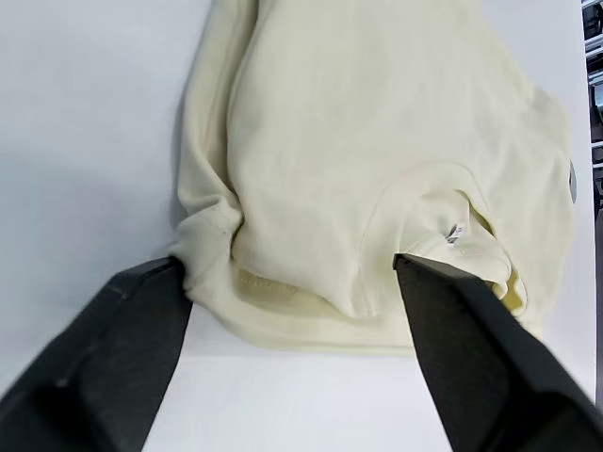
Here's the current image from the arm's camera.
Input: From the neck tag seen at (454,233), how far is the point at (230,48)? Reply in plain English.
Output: Measured in 3D, the distance from the neck tag seen at (454,233) to the point at (230,48) is 152 millimeters.
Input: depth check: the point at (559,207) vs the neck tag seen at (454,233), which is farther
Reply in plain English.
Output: Measured from the camera, the farther of the point at (559,207) and the neck tag seen at (454,233) is the point at (559,207).
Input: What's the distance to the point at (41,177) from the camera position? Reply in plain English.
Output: The point at (41,177) sits 81 millimeters from the camera.
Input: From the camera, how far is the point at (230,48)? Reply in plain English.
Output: The distance between the lens and the point at (230,48) is 102 millimeters.
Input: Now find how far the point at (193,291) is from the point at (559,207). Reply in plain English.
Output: The segment joining the point at (559,207) and the point at (193,291) has a length of 368 millimeters.
